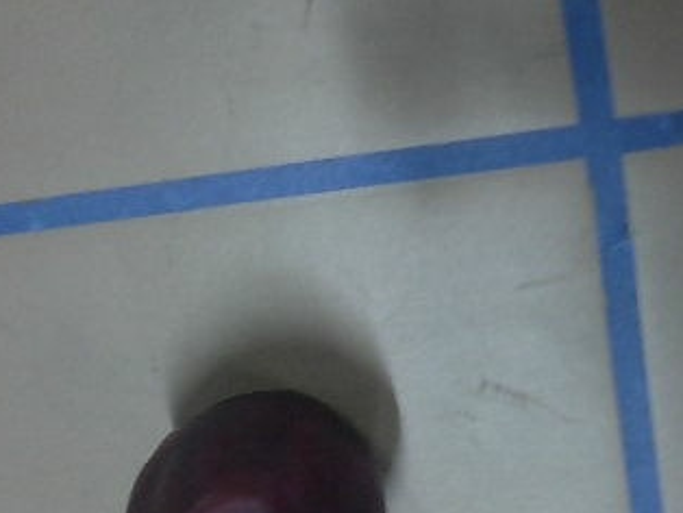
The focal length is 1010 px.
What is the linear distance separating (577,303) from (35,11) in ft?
0.562

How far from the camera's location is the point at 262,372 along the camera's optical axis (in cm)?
31.4

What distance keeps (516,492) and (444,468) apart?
24 mm

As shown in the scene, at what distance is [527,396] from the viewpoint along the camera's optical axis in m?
0.301

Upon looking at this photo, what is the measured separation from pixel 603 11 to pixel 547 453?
133 mm

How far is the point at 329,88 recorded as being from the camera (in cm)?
27.8

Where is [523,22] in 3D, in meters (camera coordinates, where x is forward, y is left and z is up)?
(0.262, -0.047, 0.061)

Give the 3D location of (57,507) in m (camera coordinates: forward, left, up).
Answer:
(0.347, 0.097, -0.086)

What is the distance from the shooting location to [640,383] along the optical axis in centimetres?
29.3

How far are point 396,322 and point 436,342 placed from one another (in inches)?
0.52

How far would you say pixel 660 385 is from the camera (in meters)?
0.292

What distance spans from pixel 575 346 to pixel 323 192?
0.283 ft

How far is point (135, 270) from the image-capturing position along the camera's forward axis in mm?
308

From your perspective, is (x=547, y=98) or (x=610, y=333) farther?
(x=610, y=333)

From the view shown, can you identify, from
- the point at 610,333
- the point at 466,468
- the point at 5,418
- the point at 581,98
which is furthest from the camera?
the point at 5,418

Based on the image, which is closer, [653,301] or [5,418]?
[653,301]

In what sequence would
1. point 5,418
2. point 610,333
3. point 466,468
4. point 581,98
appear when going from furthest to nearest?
1. point 5,418
2. point 466,468
3. point 610,333
4. point 581,98

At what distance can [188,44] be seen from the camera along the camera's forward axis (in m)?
0.280

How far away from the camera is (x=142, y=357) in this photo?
319mm

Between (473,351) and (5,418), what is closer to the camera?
(473,351)

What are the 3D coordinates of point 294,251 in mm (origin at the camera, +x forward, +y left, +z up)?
(297, 14, 2)

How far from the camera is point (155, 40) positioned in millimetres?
281

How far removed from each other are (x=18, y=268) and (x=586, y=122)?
0.575 ft
